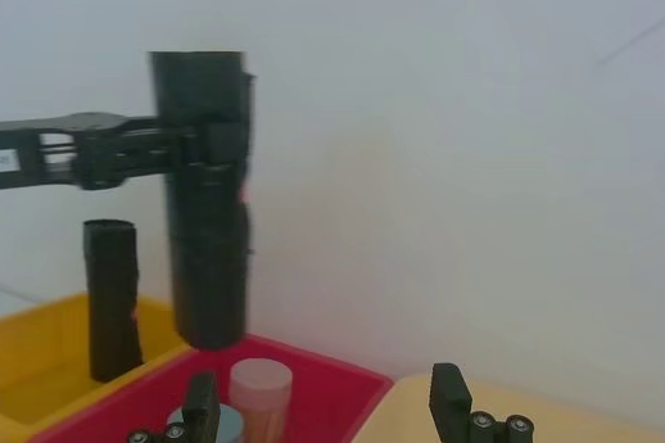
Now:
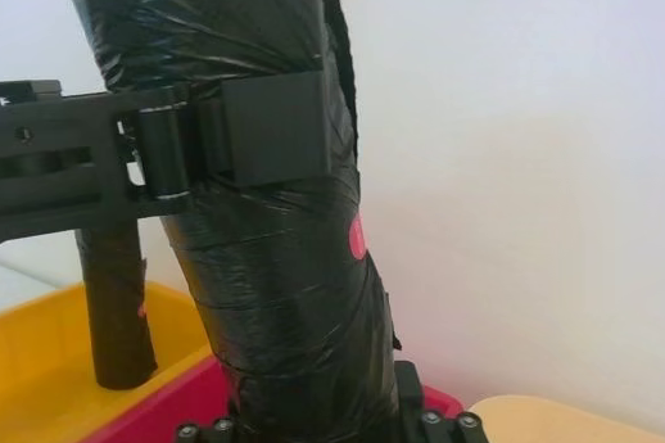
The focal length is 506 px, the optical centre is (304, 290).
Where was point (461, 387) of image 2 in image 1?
[390, 374]
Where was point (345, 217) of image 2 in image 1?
moved
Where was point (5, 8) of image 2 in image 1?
[17, 68]
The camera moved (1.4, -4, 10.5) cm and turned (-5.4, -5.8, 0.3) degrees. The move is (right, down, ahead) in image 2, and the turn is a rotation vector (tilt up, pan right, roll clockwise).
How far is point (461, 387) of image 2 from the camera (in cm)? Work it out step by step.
In image 1: (390, 374)
Lens distortion: small
With the camera's turn undone = (390, 374) rotated by (5.4, 5.8, -0.3) degrees = (443, 326)
Parallax in y = 326 - 387 = -61 px
Pixels from centre = 326 - 290 = 36 px
Depth = (focal length * move down - pixels from centre * move ahead) / parallax = (506 * (-4) - 36 * 10.5) / (-61) = (-2024 - 378) / (-61) = -2402 / (-61) = 39.4 cm
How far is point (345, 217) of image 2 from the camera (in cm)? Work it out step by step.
In image 1: it moved, so can't triangulate
Estimated depth ≈ 11.6 cm
